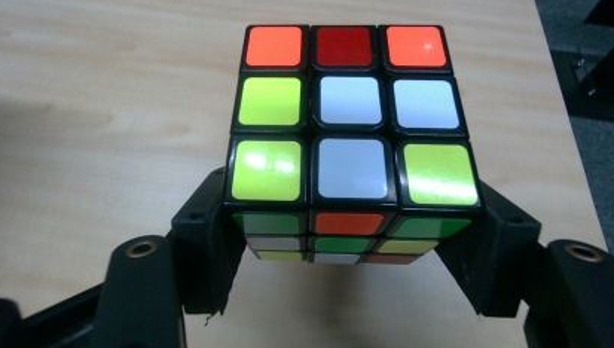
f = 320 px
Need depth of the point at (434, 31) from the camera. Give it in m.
About 0.076m

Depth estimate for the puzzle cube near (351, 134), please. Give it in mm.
About 67mm

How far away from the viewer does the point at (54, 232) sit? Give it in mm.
About 159mm

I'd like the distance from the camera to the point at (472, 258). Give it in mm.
About 73mm

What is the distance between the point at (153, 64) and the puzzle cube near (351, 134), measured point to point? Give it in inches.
About 8.0in

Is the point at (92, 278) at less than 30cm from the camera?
Yes

